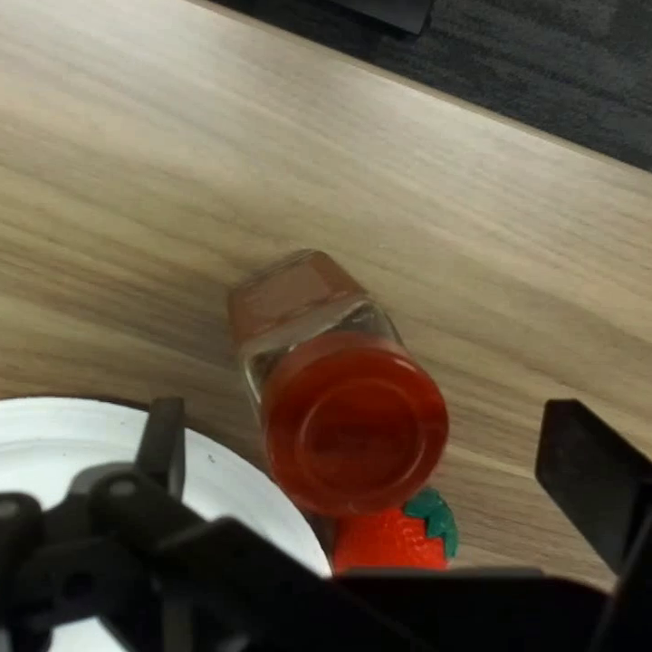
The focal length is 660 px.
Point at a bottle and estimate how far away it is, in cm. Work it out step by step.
Position in the image: (347, 399)
Opposite edges: (253, 407), (412, 359)
Size in the image = sqrt((412 - 253)^2 + (407 - 359)^2) = 166 px
Actual size: about 3.9 cm
Depth = focal length * actual size / size in the image = 660 * 3.9 / 166 = 15.5 cm
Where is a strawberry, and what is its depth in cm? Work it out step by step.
Position in the image: (403, 537)
Opposite edges: (336, 533), (455, 528)
Size in the image = sqrt((455 - 336)^2 + (533 - 528)^2) = 119 px
Actual size: about 4.5 cm
Depth = focal length * actual size / size in the image = 660 * 4.5 / 119 = 25.0 cm
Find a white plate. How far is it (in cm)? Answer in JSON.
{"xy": [16, 445], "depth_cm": 24.8}
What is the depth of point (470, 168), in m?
0.244
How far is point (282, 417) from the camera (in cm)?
15.4
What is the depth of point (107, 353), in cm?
25.8
